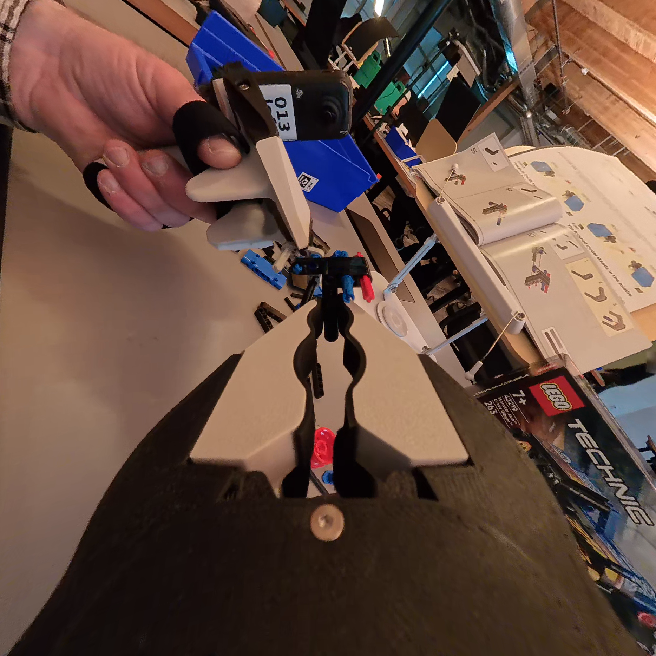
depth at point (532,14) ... 4.567 m
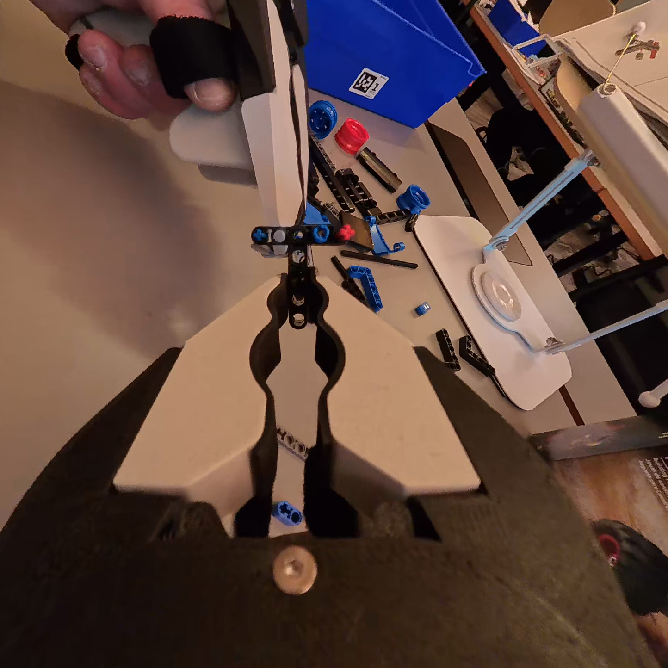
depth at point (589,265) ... 2.359 m
